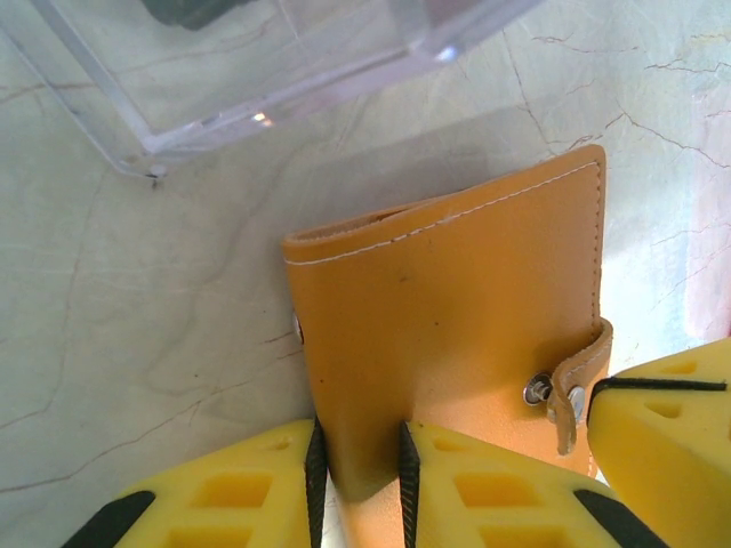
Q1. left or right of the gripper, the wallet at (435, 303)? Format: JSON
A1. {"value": "right"}

